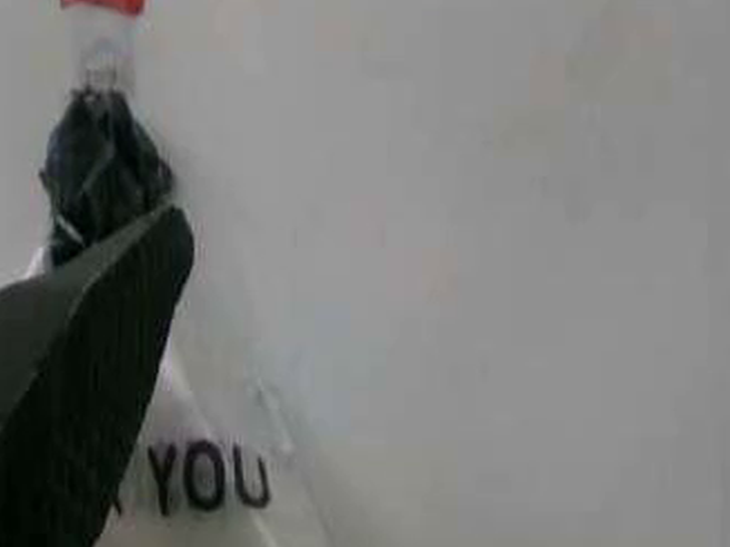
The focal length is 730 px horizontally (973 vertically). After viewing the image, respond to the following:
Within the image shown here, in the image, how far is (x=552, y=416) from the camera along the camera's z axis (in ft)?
1.485

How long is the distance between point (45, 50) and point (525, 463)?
0.373 metres

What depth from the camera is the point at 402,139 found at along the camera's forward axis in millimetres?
460

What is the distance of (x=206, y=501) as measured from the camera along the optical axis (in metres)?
0.415

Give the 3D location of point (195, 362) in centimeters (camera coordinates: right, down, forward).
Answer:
(-10.4, 4.1, 46.0)

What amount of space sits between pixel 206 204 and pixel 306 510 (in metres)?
0.162

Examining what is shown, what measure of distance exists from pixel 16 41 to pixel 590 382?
1.346 feet

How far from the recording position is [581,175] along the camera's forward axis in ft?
1.463

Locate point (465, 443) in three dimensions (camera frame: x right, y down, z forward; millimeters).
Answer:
(64, 80, 461)

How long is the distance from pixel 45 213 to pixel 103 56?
8.7 cm

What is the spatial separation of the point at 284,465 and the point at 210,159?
154mm

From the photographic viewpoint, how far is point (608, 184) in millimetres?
444

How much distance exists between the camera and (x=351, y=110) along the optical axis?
0.464 m

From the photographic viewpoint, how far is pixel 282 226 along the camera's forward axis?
472 millimetres

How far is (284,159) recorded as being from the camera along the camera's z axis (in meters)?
0.471

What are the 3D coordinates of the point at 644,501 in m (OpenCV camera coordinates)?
(0.174, 0.106, 0.447)

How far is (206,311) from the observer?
1.576 feet
